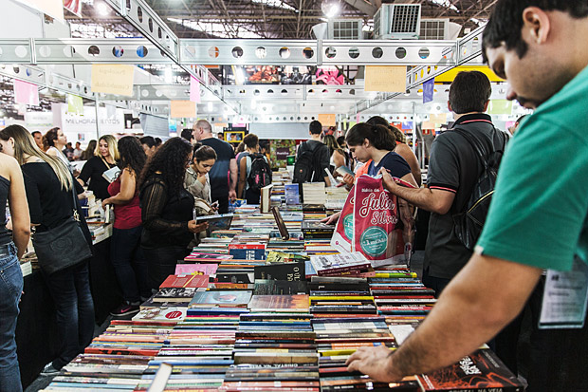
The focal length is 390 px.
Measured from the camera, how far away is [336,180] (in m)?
6.14

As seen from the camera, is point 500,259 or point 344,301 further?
point 344,301

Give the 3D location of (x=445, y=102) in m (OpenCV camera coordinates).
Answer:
(2.92, -1.81, 7.48)

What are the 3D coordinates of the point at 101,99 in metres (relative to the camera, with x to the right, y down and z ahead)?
(-3.36, -1.69, 6.76)

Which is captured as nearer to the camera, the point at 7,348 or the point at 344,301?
the point at 344,301

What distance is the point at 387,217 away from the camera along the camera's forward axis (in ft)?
6.44

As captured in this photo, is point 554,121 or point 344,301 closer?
point 554,121

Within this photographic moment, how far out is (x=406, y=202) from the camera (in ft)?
6.63

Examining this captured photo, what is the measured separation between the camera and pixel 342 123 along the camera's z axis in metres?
13.8

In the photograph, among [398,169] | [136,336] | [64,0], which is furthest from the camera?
[398,169]

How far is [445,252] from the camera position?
2021mm

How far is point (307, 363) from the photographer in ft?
3.68

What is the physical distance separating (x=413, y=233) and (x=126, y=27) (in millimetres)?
19699

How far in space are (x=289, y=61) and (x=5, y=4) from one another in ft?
10.7

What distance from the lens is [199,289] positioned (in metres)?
1.72

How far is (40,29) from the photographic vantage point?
4824 millimetres

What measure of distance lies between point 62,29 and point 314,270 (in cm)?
550

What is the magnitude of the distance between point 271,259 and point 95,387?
3.39 ft

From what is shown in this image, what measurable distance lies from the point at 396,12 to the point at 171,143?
2261mm

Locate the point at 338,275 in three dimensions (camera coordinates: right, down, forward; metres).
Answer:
(0.19, 0.35, 1.71)

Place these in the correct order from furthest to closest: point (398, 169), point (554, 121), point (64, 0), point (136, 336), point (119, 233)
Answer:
point (119, 233), point (398, 169), point (64, 0), point (136, 336), point (554, 121)

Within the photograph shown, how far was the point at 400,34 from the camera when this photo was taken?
3.47m

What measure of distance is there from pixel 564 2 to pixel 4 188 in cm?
240
